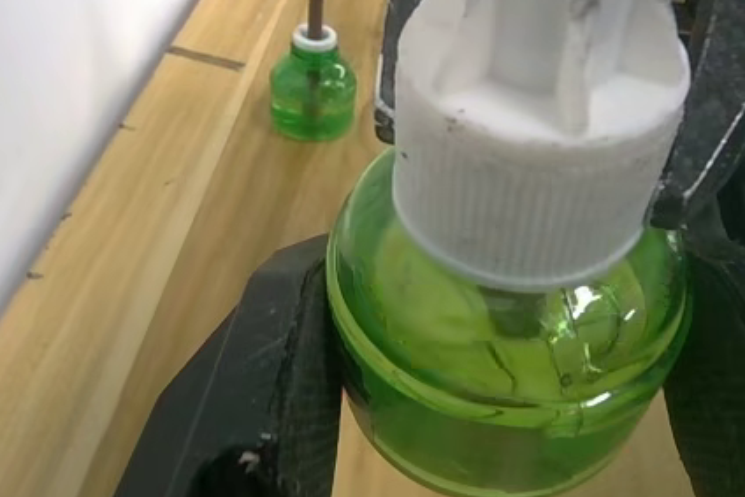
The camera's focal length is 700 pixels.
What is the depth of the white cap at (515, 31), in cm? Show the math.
Physical span ≈ 2.3 cm
Edges: (404, 28), (676, 37)
Apparent span = sqrt((676 - 404)^2 + (37 - 28)^2) = 272 px
Depth = focal length * physical span / apparent span = 700 * 2.3 / 272 = 5.9 cm
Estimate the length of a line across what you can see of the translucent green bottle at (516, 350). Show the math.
Physical span ≈ 3.6 cm
Edges: (330, 297), (656, 391)
Apparent span = sqrt((656 - 330)^2 + (391 - 297)^2) = 339 px
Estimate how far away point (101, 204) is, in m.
0.315
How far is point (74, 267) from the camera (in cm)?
28.7
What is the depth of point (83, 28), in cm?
36.0
